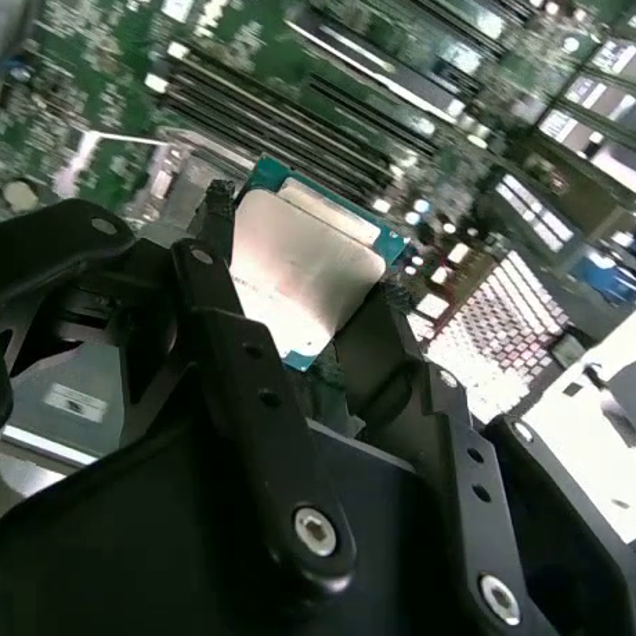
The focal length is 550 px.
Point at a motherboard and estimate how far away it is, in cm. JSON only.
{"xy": [387, 83], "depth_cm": 24.7}
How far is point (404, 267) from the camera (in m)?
0.370
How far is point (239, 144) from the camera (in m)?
0.332
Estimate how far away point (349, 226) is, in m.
0.143
